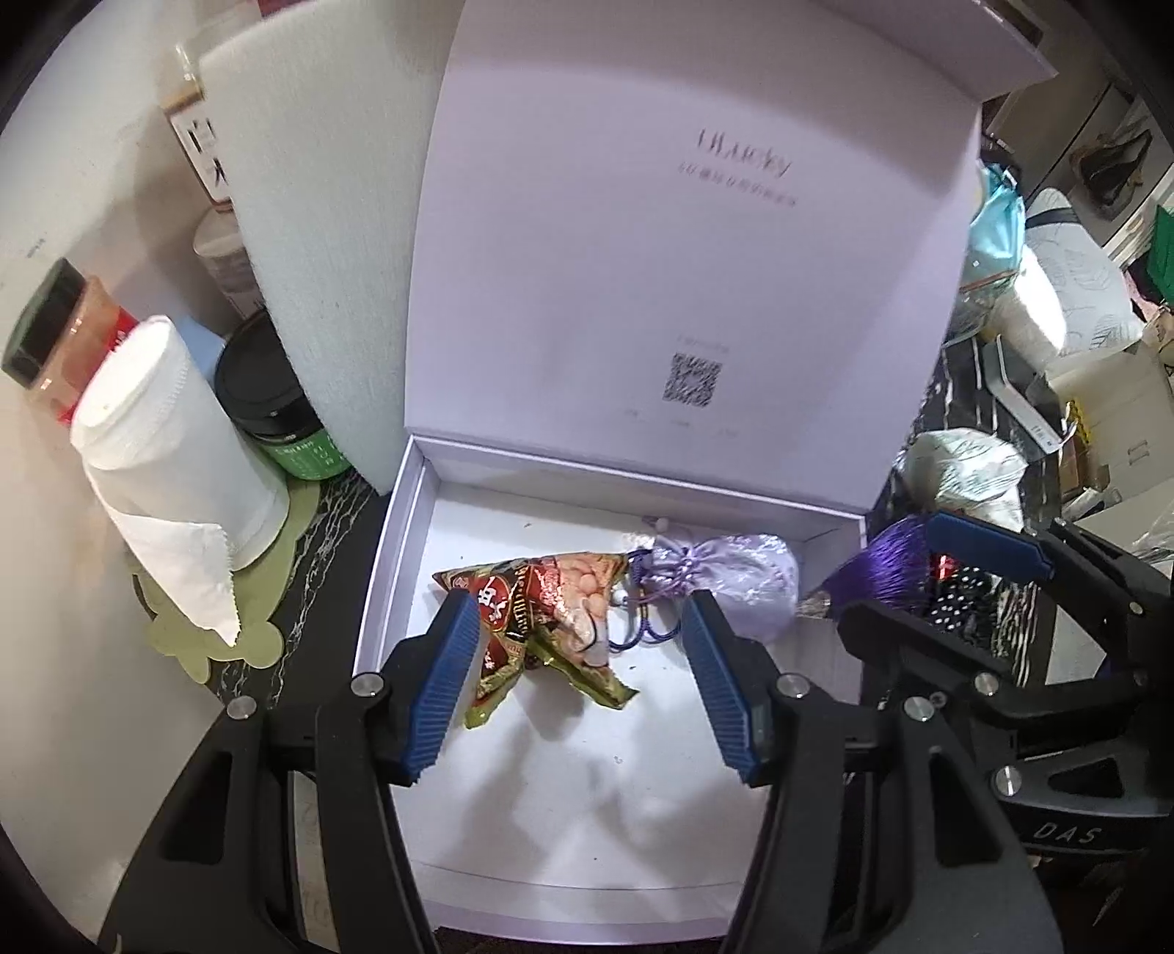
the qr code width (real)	1.7 centimetres
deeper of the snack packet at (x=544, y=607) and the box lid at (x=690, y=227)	The snack packet
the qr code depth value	16.1 centimetres
